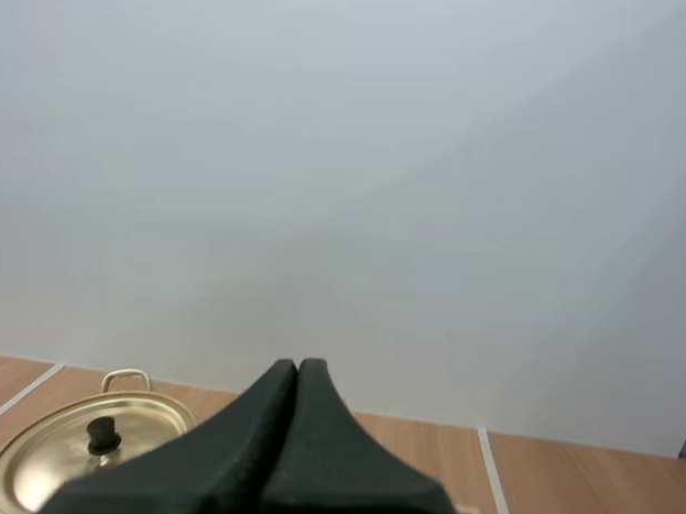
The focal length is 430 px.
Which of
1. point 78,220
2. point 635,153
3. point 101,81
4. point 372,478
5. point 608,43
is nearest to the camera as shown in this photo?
point 372,478

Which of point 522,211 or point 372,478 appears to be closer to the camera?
point 372,478

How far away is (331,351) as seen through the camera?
56.4 cm

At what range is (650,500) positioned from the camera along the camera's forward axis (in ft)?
1.568

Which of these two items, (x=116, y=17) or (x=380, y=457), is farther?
(x=116, y=17)

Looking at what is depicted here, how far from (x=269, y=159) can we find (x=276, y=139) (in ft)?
0.080

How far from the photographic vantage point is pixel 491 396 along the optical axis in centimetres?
55.5

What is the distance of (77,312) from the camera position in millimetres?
597

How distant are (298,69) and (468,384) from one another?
0.434 meters

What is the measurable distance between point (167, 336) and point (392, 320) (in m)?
0.311

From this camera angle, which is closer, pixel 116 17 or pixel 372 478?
pixel 372 478

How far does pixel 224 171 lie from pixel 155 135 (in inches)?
3.48

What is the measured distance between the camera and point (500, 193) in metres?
0.470

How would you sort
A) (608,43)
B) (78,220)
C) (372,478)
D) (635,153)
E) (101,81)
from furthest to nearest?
(78,220)
(101,81)
(635,153)
(608,43)
(372,478)

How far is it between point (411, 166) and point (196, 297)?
1.060 ft

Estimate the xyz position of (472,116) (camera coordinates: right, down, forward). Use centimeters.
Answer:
(13.7, -14.8, 44.7)

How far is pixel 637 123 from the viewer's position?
431 millimetres

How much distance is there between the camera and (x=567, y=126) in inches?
17.30

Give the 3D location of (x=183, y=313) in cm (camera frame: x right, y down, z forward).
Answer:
(-21.5, 7.6, 57.5)

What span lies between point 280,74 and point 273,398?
0.435 metres

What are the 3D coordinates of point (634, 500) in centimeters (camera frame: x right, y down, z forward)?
(33.4, 27.9, 47.6)

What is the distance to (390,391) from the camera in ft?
1.875

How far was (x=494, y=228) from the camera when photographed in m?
0.483
